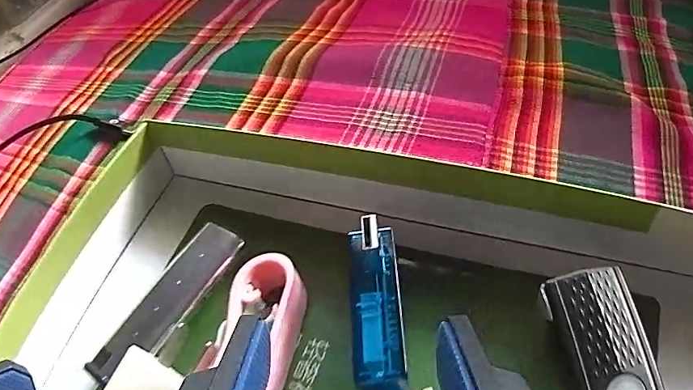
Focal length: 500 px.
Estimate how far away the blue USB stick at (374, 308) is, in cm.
15.3
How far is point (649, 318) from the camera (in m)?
0.15
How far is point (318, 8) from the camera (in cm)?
31.2
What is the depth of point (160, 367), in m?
0.14
